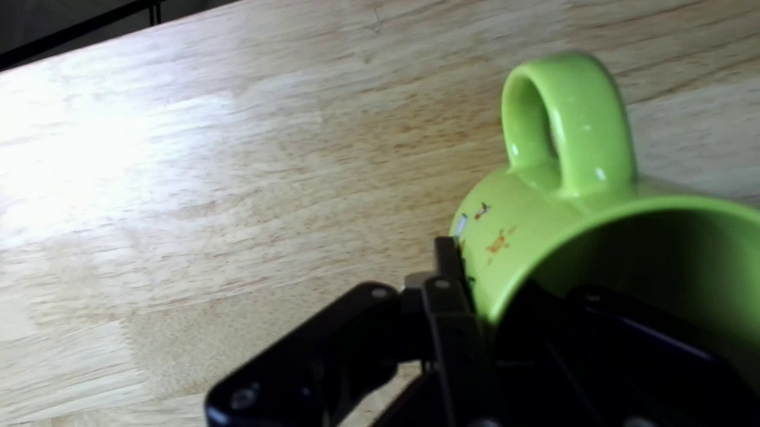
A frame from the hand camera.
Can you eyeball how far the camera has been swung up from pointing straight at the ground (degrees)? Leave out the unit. 12
